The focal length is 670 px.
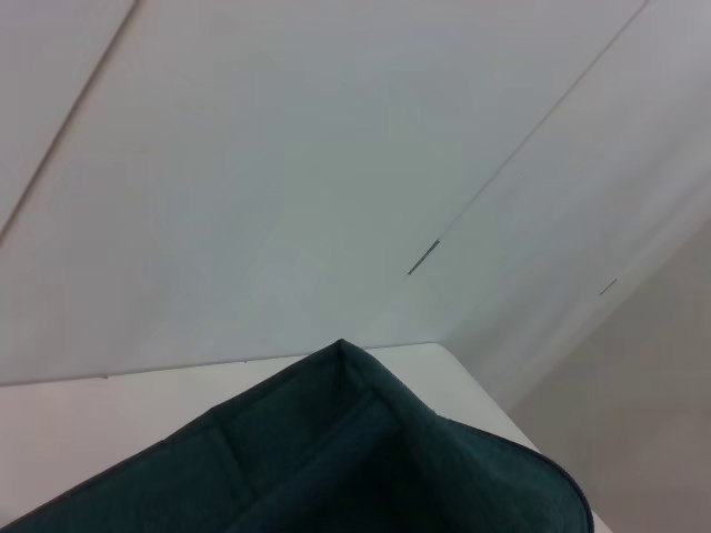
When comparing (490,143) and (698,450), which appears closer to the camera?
(490,143)

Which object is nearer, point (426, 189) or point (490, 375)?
point (426, 189)

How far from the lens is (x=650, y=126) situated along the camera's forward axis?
2.390 feet

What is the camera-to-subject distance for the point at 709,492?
1.479m

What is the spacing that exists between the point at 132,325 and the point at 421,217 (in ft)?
0.802

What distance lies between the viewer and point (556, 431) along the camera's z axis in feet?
5.393

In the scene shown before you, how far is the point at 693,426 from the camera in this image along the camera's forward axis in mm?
1495

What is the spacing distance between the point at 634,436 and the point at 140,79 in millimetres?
1539

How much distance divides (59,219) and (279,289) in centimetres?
19.8

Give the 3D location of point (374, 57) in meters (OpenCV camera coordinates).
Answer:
(0.014, -0.114, 0.365)

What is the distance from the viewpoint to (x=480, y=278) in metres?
0.756

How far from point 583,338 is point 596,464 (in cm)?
29.8

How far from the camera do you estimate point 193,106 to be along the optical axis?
312mm

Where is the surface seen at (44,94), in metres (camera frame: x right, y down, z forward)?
(-0.117, -0.067, 0.263)

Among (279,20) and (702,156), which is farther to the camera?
(702,156)

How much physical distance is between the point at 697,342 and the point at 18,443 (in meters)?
1.473

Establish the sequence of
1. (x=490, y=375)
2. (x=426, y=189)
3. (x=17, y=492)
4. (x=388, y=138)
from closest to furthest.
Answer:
(x=17, y=492), (x=388, y=138), (x=426, y=189), (x=490, y=375)

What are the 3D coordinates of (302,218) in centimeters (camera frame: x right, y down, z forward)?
(-3.0, -3.4, 43.6)

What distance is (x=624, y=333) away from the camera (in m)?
1.568

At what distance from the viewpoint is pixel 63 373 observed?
40.0 cm

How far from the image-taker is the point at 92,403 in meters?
0.407

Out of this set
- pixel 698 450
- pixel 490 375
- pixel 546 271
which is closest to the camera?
pixel 546 271

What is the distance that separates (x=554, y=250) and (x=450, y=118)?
450 millimetres
